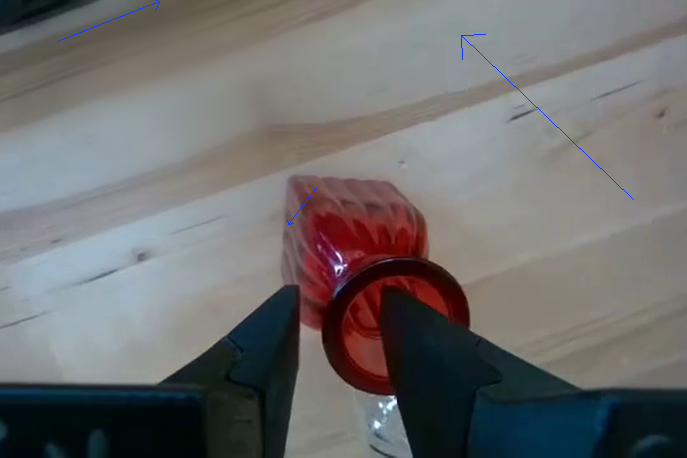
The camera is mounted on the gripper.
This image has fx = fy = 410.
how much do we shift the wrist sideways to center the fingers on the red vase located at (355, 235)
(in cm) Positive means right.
+0.4
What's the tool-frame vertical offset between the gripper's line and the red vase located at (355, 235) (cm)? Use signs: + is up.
+1.3
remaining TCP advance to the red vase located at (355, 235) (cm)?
1.8
